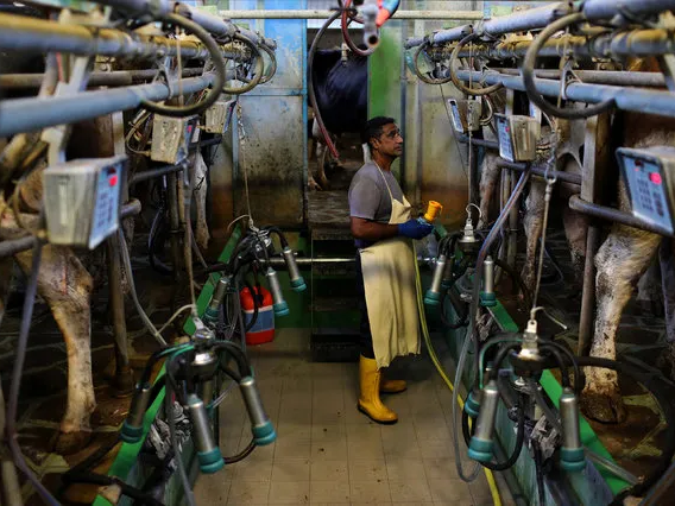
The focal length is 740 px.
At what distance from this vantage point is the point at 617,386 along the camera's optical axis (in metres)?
3.93

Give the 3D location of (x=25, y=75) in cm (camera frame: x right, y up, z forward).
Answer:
(-122, 69, 291)

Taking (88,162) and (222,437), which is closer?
(88,162)

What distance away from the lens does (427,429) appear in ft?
17.6

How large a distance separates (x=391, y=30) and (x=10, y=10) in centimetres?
461

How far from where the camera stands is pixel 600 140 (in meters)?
3.71

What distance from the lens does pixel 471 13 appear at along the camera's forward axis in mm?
5350

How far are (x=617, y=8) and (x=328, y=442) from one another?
3749mm

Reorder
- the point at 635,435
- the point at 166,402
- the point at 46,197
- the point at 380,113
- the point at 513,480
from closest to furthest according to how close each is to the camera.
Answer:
the point at 46,197
the point at 166,402
the point at 635,435
the point at 513,480
the point at 380,113

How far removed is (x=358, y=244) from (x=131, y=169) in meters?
1.76

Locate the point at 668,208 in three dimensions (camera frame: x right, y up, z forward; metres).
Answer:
(0.93, 0.12, 2.07)

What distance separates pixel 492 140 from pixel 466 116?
20.3 inches

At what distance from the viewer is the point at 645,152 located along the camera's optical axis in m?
2.13

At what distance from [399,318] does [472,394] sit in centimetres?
256

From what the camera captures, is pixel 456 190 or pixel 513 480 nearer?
pixel 513 480

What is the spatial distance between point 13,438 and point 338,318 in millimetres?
4736

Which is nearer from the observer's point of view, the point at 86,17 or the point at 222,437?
the point at 86,17

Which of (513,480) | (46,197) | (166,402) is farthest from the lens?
(513,480)

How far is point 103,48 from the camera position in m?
2.10

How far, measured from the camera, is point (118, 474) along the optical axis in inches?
126

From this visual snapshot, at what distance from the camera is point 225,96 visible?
6518 millimetres

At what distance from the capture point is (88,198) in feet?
6.32

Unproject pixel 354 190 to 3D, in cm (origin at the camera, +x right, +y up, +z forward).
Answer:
(12, 45, 532)
